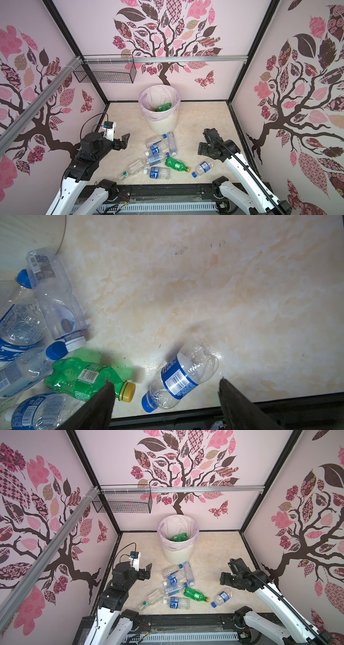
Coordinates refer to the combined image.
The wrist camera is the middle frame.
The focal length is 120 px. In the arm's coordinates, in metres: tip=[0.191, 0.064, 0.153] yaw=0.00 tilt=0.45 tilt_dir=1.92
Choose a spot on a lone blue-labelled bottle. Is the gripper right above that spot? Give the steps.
Lone blue-labelled bottle: at (183, 375)
Going straight down, the gripper lands at: (177, 340)
Offset right in the picture ≈ 0.012 m
Offset up in the picture ≈ -0.037 m
Picture right, in the arm's axes = (cos(yaw), sin(yaw)) = (cos(0.00), sin(0.00)) = (1.000, 0.000)
Picture up, in the arm's axes = (-sin(yaw), cos(yaw)) = (0.000, 1.000)
Move = offset right × picture right + offset up × picture up = 0.012 × (1.000, 0.000) + (-0.037) × (0.000, 1.000) = (0.012, -0.037) m
Goal = tip + move = (0.191, 0.064) + (0.012, -0.037) = (0.203, 0.027) m
Distance to move = √(0.012² + (-0.037)²) = 0.039 m
Lined up (within 0.02 m)? 0.039 ≥ 0.02, so no
